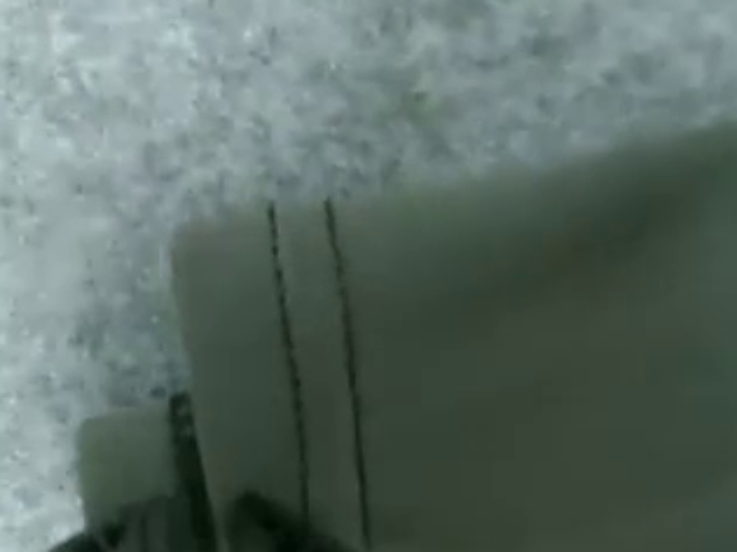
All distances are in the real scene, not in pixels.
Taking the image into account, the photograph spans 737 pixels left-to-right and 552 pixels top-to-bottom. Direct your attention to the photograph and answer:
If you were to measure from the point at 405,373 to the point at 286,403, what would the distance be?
13 millimetres

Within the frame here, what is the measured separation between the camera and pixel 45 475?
0.128 meters

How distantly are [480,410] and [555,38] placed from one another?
0.145 feet

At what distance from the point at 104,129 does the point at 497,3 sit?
48 mm

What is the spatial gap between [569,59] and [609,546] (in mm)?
55

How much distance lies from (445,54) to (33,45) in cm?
4.9

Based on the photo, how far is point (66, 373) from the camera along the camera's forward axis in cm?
12.7

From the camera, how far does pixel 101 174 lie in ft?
0.415

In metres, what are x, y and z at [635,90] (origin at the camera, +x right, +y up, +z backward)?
(0.030, 0.021, -0.128)

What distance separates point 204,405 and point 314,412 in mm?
12

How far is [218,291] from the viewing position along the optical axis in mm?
114

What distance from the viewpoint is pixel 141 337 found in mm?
128

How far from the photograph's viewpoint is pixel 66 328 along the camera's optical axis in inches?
5.00

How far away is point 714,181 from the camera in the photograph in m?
0.114

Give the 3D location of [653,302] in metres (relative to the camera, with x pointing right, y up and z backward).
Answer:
(0.030, -0.003, -0.116)

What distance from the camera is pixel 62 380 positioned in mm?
127

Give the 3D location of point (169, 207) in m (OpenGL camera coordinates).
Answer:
(-0.024, 0.008, -0.127)

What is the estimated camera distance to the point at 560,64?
5.03 inches
